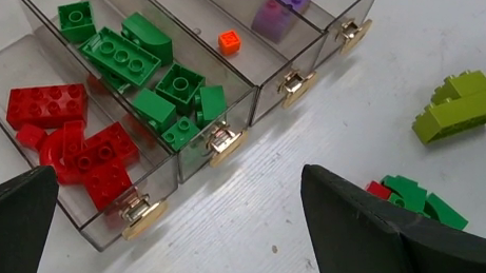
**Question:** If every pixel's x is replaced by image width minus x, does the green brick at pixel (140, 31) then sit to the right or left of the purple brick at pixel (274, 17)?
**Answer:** right

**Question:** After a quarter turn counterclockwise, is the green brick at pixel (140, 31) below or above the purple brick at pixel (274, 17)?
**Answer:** below

